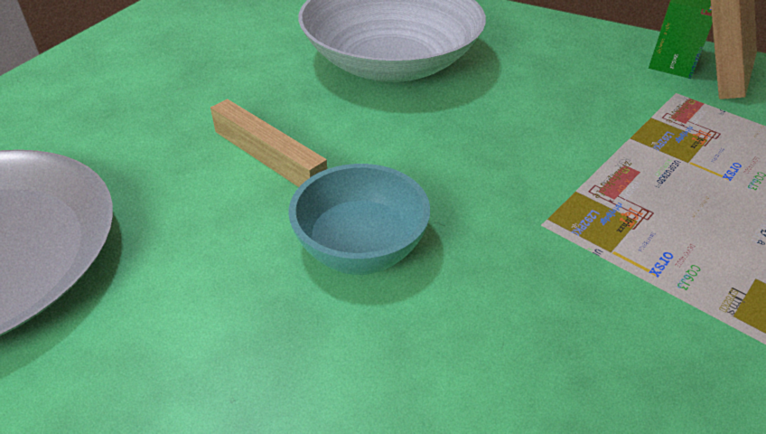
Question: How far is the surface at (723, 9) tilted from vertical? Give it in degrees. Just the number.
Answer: 0

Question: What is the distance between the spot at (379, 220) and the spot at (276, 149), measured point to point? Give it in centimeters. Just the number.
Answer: 9

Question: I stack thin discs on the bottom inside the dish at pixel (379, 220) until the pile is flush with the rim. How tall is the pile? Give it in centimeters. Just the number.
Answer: 2

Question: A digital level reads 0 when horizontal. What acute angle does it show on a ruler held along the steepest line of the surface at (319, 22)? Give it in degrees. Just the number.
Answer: 54

